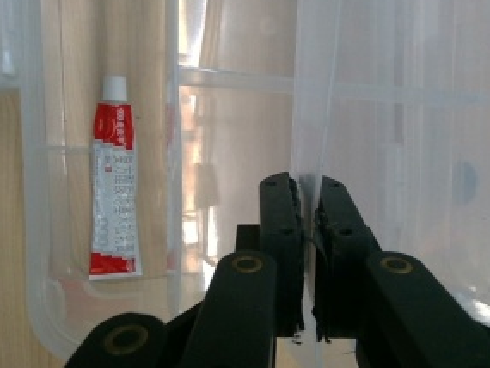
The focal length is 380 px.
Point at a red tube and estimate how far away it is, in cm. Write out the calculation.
Location: (112, 181)
Edge pixels: (115, 76), (115, 276)
Span in pixels = 276 - 76 = 200 px
True span ~ 13.4 cm
Depth = focal length * true span / span in pixels = 380 * 13.4 / 200 = 25.5 cm
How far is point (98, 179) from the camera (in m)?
0.24
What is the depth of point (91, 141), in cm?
24.4
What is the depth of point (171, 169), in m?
0.27
